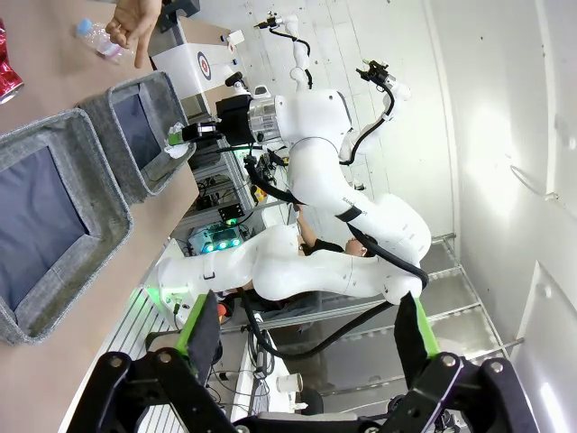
How far is point 224,198 from me, looking through this camera?
Answer:
219.0 cm
I'd like the distance from the camera to point 481,41.
Answer:
199.1 cm
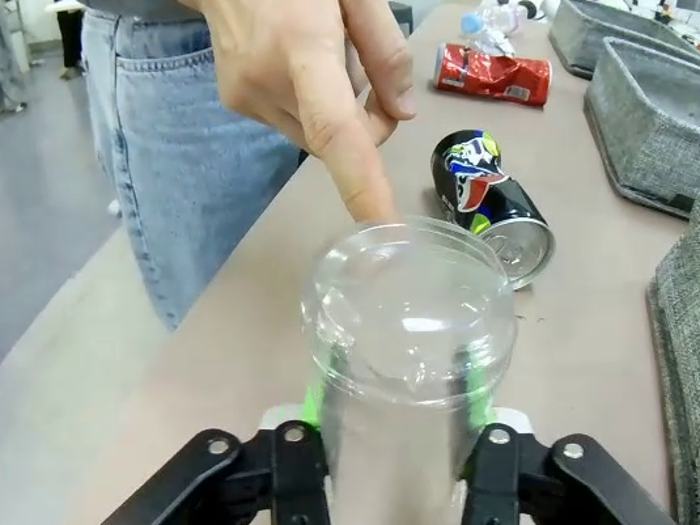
How far is point 615,512 from me, looking through this camera?
Answer:
7.6 cm
I'd like the distance from the camera to point 25,174.
Answer:
200.5 cm
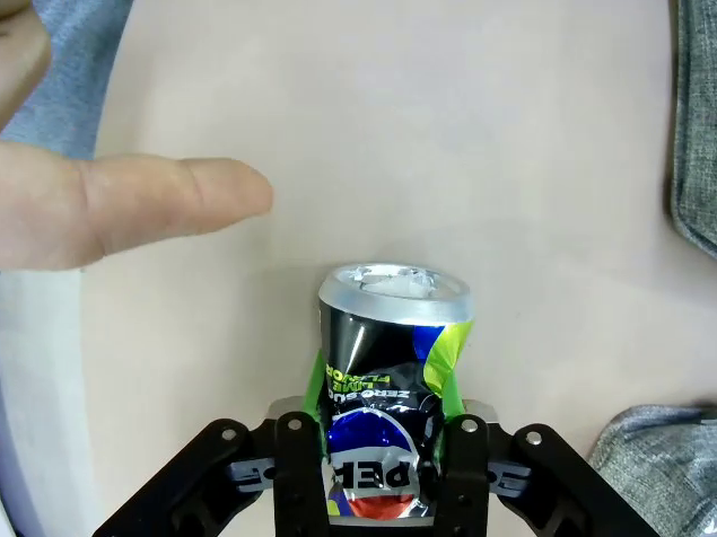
How far is point 491,85 from me, looking through this camera?
Answer:
14.1 cm
I'd like the distance from the camera to the crushed black printed can at pixel 392,337.
Answer:
11.6 cm
